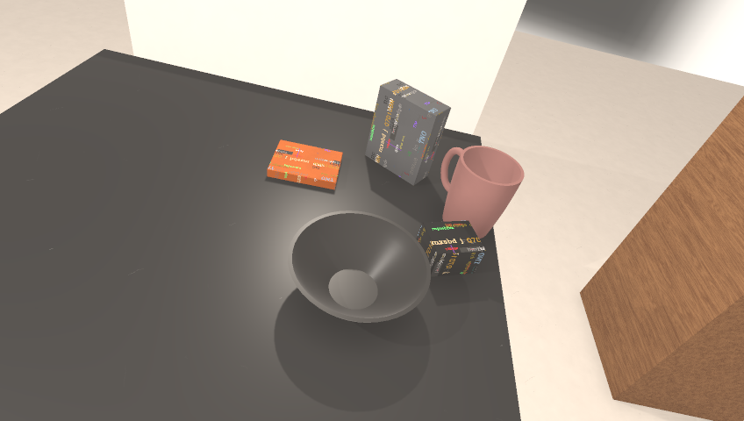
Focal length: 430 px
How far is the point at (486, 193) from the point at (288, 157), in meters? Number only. 0.28
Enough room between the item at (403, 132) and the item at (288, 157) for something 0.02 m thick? Yes.
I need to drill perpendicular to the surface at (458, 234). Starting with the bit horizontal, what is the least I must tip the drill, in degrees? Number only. 90
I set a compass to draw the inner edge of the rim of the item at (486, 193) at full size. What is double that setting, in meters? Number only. 0.07
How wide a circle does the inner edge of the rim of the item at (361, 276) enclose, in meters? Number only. 0.14
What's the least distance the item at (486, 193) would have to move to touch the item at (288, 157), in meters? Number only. 0.14
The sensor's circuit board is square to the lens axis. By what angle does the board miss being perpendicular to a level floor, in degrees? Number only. 41
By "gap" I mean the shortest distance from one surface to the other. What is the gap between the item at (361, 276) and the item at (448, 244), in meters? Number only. 0.02
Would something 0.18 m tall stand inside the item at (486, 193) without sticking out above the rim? No.
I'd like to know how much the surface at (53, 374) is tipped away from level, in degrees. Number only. 0
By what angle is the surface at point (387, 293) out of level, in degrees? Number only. 44
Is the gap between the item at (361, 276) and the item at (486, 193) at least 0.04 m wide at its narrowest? Yes.
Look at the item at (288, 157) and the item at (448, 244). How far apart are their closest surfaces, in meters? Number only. 0.14
